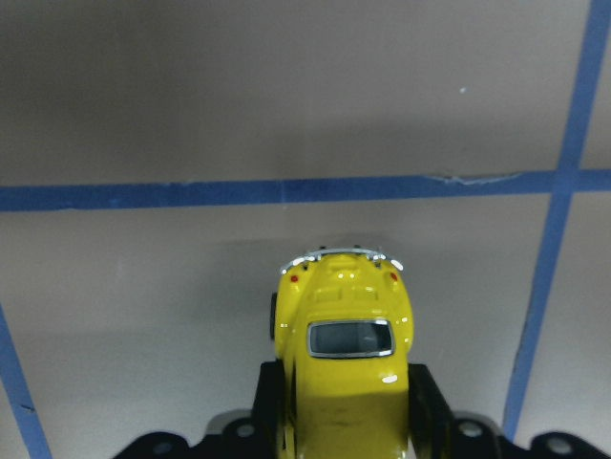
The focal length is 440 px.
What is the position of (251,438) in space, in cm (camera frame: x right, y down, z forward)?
(-1.3, 4.9, 10.6)

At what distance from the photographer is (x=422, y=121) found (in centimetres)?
18.0

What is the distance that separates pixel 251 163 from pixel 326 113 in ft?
0.12

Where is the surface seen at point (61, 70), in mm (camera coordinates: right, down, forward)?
(-89, -58, 159)

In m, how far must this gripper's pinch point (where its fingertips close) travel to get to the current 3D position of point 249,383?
0.08

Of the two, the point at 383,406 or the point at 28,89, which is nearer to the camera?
the point at 383,406

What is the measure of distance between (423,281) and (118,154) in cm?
14.4

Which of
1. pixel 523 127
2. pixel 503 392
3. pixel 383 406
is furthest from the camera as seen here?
pixel 503 392

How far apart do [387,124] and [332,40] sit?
0.04 meters

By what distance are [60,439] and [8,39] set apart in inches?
7.35

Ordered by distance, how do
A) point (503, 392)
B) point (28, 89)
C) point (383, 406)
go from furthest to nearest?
point (503, 392), point (28, 89), point (383, 406)

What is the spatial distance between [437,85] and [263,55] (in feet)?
0.23

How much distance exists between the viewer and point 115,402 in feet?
0.71

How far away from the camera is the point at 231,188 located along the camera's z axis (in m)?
0.18

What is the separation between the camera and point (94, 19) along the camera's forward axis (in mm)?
154

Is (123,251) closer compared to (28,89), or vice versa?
(28,89)

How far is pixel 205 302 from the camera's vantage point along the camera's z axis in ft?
0.66

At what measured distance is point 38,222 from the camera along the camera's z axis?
7.07 inches

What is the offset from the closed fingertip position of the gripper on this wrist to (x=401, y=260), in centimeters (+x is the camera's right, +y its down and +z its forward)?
(3.1, -4.4, 4.4)

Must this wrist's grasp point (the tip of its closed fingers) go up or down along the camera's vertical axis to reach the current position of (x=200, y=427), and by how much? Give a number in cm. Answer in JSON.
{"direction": "down", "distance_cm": 4.4}

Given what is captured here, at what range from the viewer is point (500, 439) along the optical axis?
106mm

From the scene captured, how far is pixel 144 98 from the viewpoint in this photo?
0.544ft

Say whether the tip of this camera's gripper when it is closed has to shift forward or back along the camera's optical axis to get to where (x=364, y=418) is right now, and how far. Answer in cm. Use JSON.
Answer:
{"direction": "back", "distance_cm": 3.7}

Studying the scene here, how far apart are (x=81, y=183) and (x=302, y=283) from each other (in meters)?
0.10

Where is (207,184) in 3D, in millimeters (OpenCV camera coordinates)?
(-41, -19, 181)

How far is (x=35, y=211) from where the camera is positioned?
178mm

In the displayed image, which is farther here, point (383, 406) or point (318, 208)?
point (318, 208)
